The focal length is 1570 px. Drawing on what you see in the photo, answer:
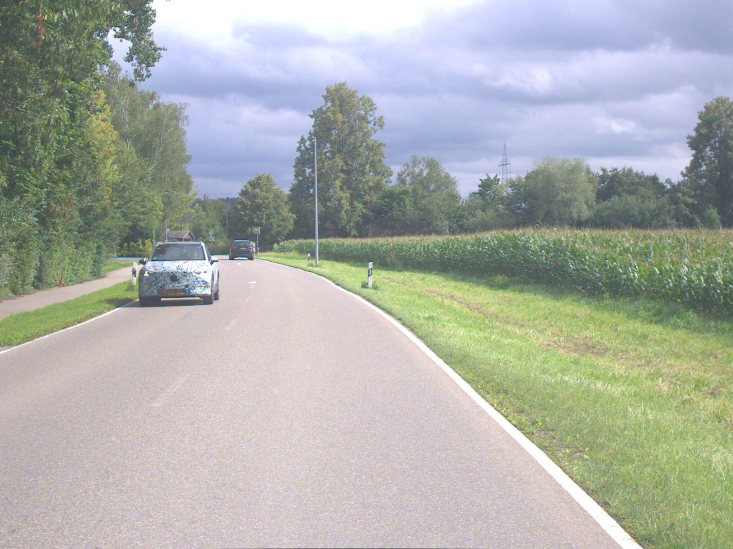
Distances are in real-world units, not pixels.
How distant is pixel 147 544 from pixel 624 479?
3624 millimetres

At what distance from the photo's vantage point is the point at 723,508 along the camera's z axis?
913cm

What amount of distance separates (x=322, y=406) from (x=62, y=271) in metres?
50.8

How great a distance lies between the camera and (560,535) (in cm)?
835

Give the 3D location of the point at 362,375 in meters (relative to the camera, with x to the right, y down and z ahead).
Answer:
(-0.04, 1.17, 18.33)

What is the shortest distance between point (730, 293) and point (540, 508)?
83.0 ft

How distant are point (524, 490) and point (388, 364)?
32.9ft

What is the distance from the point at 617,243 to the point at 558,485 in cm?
3622

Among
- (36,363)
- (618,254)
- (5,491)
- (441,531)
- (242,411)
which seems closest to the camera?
(441,531)

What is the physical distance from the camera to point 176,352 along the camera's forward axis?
865 inches

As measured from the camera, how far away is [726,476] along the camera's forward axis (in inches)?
412

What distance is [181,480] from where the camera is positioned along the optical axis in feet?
33.3

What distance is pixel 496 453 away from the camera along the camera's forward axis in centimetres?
1144

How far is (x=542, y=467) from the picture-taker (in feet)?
35.5

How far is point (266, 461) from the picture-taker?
1089 centimetres

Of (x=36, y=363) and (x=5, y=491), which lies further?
(x=36, y=363)

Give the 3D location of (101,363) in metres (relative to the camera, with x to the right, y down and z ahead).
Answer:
(-3.40, 1.13, 20.11)

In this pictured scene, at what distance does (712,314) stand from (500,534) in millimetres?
24012

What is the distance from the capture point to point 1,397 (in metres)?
15.8

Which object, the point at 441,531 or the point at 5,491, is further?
the point at 5,491

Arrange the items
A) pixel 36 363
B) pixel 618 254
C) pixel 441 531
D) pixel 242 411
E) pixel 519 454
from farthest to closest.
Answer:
pixel 618 254
pixel 36 363
pixel 242 411
pixel 519 454
pixel 441 531

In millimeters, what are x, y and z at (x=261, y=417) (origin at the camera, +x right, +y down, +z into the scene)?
(-921, 1250, 13825)

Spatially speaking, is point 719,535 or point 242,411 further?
point 242,411
